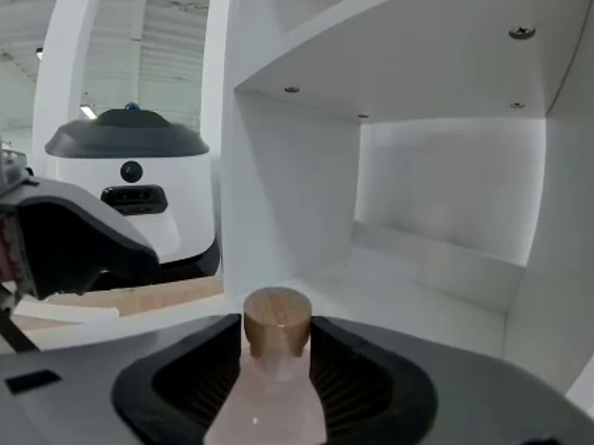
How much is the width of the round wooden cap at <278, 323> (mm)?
29 millimeters.
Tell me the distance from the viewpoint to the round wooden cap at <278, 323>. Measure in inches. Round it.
3 inches.
